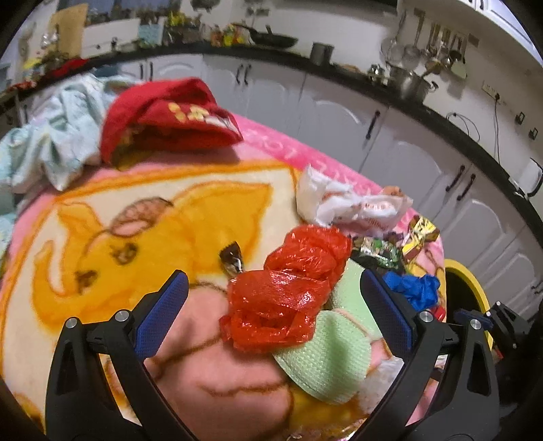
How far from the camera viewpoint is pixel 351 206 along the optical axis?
22.9 cm

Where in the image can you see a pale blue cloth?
(58, 142)

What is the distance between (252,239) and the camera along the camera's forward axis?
0.220 m

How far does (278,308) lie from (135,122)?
0.293 metres

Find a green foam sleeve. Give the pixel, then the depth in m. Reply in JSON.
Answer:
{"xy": [326, 360], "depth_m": 0.115}

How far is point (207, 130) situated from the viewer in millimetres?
272

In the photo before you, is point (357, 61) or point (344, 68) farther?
point (357, 61)

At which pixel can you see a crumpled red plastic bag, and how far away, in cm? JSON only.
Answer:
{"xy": [285, 295], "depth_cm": 11.4}

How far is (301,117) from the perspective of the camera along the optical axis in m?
0.894

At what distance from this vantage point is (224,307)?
161 mm

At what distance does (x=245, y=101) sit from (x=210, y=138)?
0.944 meters

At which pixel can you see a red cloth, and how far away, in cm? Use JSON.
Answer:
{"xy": [170, 119], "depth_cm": 23.5}

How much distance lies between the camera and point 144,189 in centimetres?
23.5

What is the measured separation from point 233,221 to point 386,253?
18.1cm

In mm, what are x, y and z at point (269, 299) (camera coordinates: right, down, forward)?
(-1, 48, 113)

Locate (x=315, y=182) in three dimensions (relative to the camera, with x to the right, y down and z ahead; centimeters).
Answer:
(4.8, -3.6, 22.3)

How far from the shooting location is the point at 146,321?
0.064 metres

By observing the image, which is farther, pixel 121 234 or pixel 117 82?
pixel 117 82

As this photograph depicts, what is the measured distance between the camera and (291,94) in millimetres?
868

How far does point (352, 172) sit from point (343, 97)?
52.8 cm

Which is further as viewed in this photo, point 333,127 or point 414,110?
point 333,127
